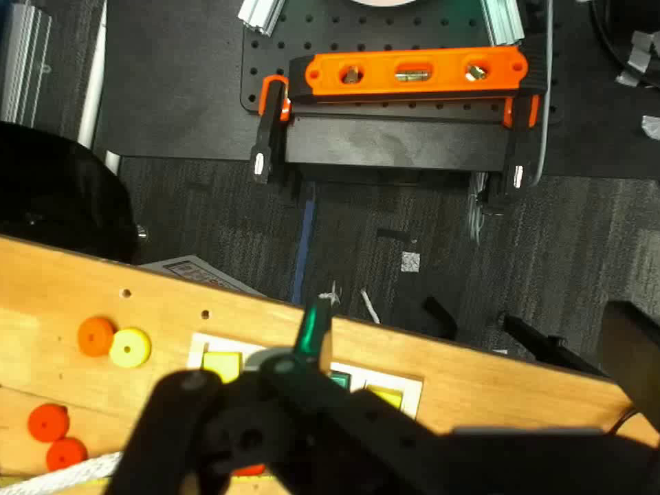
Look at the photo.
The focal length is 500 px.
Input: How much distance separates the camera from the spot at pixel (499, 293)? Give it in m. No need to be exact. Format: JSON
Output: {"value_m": 1.3}
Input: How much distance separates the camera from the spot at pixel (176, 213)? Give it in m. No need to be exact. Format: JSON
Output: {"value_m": 1.5}
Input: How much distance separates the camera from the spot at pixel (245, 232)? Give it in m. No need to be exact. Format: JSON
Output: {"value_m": 1.4}
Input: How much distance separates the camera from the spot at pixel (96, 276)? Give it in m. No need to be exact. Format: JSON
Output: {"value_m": 0.5}
